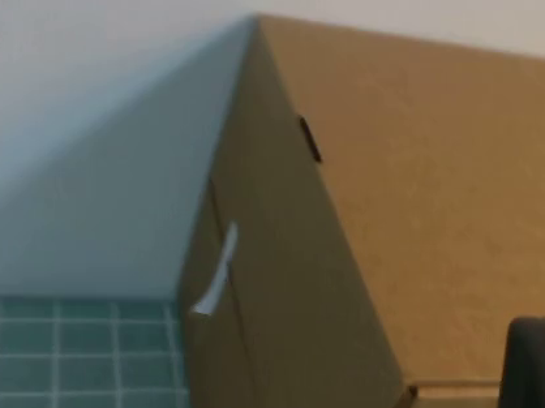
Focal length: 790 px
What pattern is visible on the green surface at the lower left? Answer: A grid of pale lines
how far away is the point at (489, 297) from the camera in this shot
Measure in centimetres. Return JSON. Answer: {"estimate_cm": 36.1}
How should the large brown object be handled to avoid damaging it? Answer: Approach it slowly and apply only gentle pressure, so that its surfaces are not dented or crushed.
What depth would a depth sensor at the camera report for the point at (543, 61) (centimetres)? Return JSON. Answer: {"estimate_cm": 63.3}
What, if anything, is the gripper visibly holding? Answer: Nothing visible
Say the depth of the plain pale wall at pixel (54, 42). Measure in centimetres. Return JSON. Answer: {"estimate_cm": 54.6}
